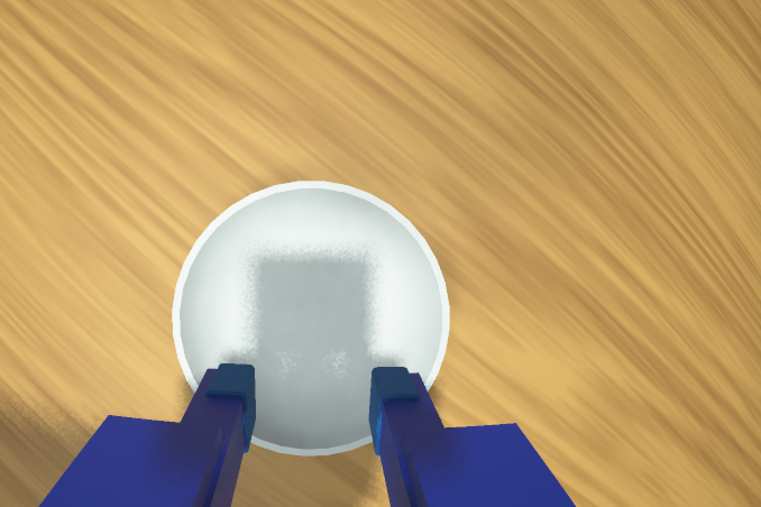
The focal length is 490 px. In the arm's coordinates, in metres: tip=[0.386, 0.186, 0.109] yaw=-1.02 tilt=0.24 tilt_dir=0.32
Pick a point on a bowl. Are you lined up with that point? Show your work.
Bowl: pixel (311, 309)
Going straight down, the gripper lands at: (300, 340)
Offset right in the image ≈ 0.004 m
Offset up in the image ≈ 0.013 m
Image right, in the arm's axes = (cos(yaw), sin(yaw)) = (cos(-1.02), sin(-1.02)) = (0.523, -0.852)
Image up, in the arm's axes = (-sin(yaw), cos(yaw)) = (0.852, 0.523)
Move = offset right × image right + offset up × image up = 0.004 × (0.523, -0.852) + 0.013 × (0.852, 0.523) = (0.013, 0.003) m
New position = tip + move = (0.386, 0.186) + (0.013, 0.003) = (0.399, 0.189) m
Length of the move = √(0.013² + 0.003²) = 0.013 m
Lined up (within 0.02 m)? 0.013 < 0.02, so yes
